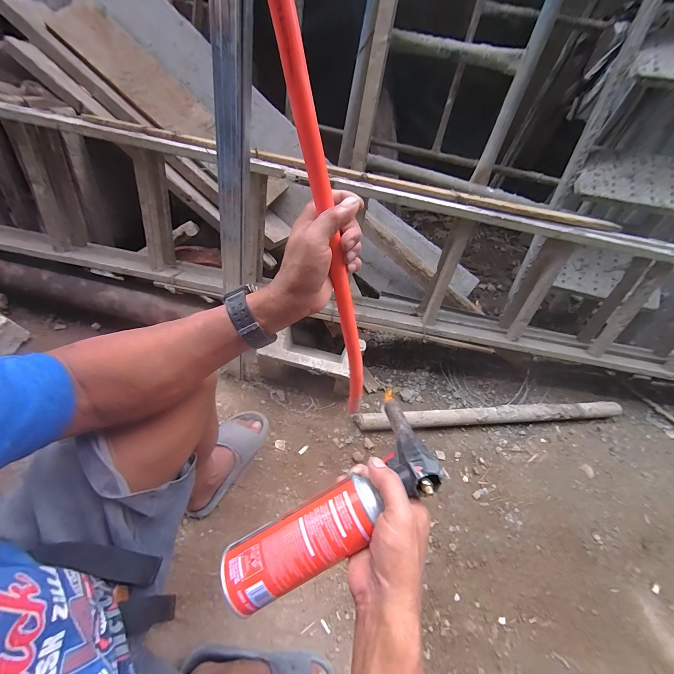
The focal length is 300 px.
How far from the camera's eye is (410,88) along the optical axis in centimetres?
124.7

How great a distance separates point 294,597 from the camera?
0.660m

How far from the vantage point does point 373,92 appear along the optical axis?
1024mm

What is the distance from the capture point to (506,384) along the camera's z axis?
1.032 m

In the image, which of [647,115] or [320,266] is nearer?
[320,266]

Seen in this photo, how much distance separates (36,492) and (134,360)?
215mm

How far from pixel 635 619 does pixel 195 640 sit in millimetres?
973

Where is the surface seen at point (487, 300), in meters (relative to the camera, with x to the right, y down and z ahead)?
(0.640, -0.154, 1.280)

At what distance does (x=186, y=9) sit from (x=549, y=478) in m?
2.012

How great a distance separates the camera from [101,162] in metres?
0.967

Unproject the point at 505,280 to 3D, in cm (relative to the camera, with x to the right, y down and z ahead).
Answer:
(76.9, -25.7, 137.4)

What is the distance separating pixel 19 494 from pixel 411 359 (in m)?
0.961

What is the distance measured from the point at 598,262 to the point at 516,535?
91.8 cm

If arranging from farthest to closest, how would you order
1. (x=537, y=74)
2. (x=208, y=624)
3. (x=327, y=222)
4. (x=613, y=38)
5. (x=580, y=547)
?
1. (x=537, y=74)
2. (x=613, y=38)
3. (x=580, y=547)
4. (x=208, y=624)
5. (x=327, y=222)

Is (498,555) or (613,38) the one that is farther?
(613,38)

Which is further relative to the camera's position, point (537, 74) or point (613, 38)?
point (537, 74)

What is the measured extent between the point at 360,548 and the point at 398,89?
1.584m

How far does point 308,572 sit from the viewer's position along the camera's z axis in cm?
29.0

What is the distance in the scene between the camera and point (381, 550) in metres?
0.262

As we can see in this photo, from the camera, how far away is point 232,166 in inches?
21.18

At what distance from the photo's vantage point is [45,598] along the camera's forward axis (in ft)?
0.829

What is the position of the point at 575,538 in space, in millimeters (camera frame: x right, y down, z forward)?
(619, 522, 778)

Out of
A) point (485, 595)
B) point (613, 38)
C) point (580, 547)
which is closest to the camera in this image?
point (485, 595)
